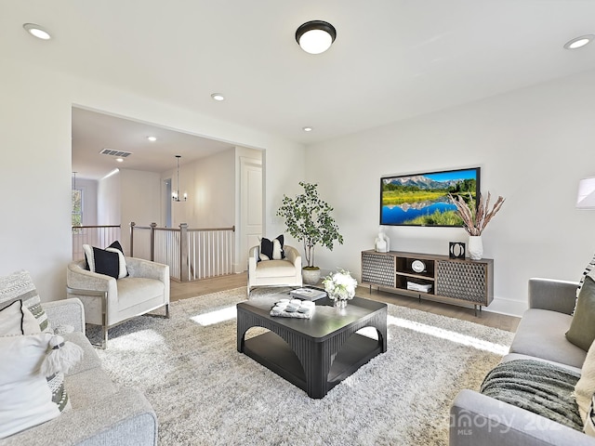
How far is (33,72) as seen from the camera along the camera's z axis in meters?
2.70

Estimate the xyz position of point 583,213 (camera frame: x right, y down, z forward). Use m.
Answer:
(2.87, -0.10, 2.80)

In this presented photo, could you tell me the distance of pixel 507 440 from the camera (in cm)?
75

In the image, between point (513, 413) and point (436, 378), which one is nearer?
point (513, 413)

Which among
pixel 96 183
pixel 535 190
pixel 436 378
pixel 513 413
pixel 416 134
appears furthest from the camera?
pixel 96 183

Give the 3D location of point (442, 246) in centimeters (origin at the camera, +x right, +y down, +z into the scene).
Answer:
(194, 32, 371)

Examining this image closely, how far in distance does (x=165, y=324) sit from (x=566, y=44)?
4.45 m

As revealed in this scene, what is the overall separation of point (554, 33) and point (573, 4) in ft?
1.14

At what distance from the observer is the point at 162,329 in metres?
2.74

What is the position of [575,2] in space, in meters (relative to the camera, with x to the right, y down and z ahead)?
(1.87, -1.49, 1.88)

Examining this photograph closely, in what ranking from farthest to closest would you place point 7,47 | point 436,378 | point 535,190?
point 535,190, point 7,47, point 436,378

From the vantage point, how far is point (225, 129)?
4.25 metres

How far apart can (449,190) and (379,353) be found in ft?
7.99

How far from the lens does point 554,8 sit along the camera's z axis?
6.35ft

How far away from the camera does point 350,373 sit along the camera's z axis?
1929 millimetres

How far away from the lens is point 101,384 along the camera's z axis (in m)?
1.19

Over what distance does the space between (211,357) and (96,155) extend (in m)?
6.39

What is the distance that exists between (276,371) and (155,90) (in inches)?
127

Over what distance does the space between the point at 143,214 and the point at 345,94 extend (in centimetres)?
723

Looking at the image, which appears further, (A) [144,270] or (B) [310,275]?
(B) [310,275]

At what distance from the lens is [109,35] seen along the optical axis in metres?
2.24

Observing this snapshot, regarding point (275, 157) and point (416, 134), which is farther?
point (275, 157)

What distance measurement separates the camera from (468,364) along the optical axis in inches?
82.4
